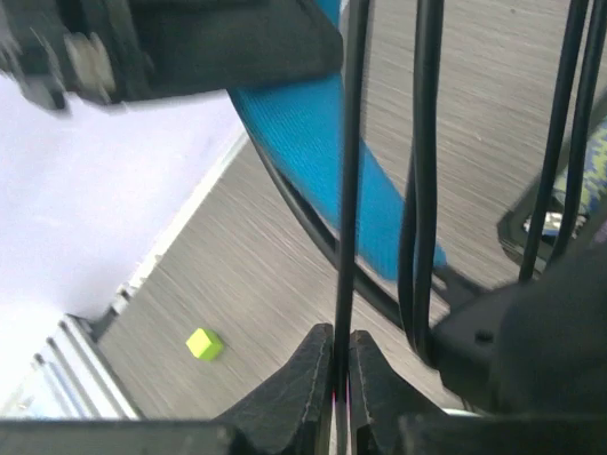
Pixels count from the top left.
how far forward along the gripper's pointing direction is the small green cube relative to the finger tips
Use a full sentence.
The fingertips would draw level with the small green cube after a forward move of 21.9cm.

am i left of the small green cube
no

